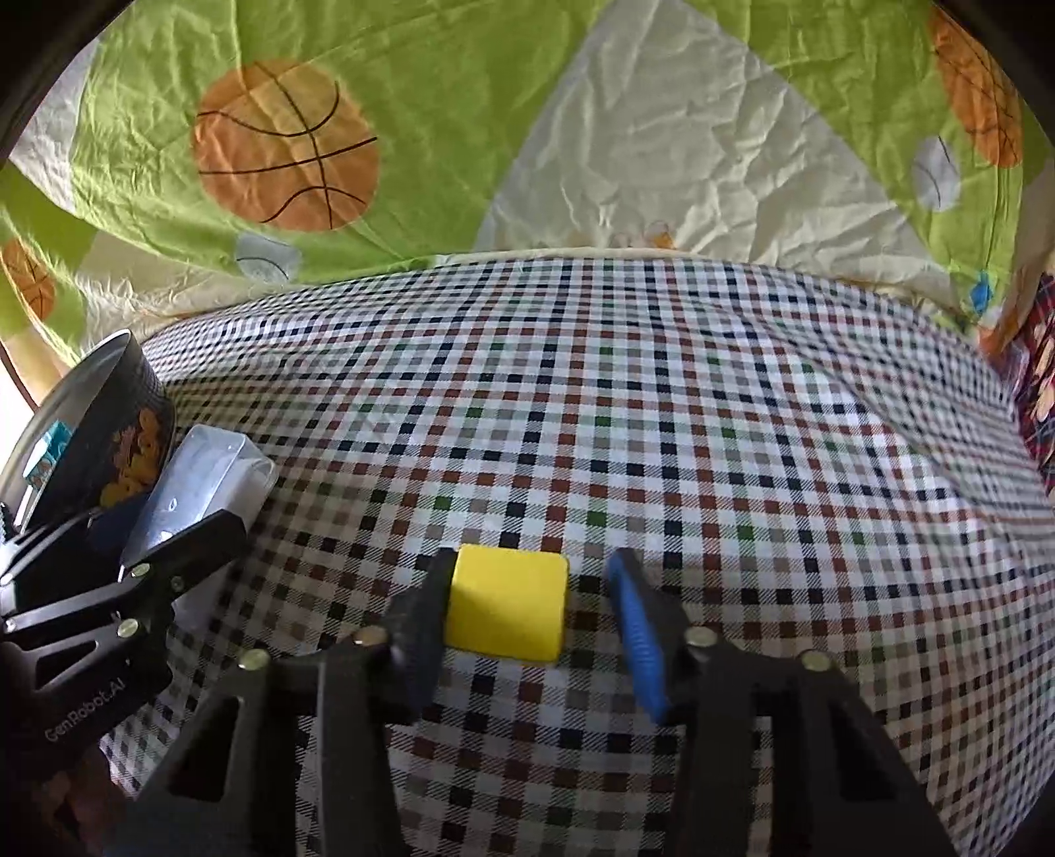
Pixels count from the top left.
Query: What width must the gripper clear to close on the yellow block at (507, 596)?
Result: Approx. 2.9 cm
Query: From this vantage point, how far off is the yellow block at (507, 596)?
Result: Approx. 9.8 cm
Query: Checking: how far is the yellow block at (507, 596) from the checked cloth at (818, 468)?
Result: Approx. 14.2 cm
Query: What's the z-distance of the checked cloth at (818, 468) from the camera?
Result: Approx. 14.5 cm
